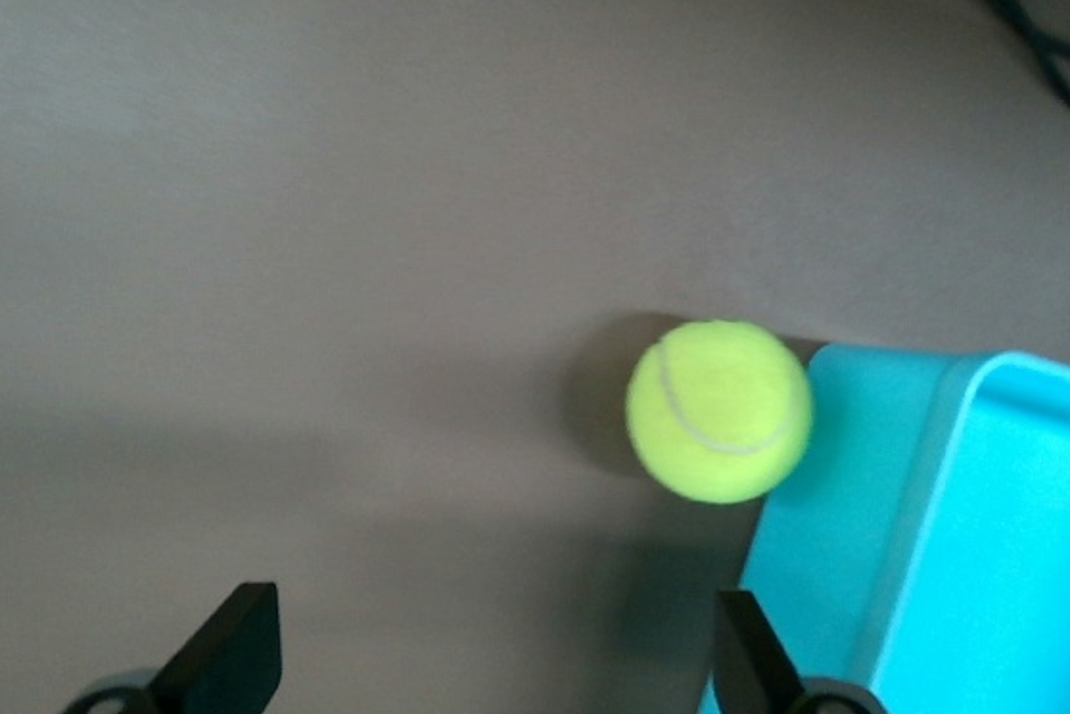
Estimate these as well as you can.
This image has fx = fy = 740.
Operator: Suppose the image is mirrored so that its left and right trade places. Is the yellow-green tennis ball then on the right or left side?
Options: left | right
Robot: left
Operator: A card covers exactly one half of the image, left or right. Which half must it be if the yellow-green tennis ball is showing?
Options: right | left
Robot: left
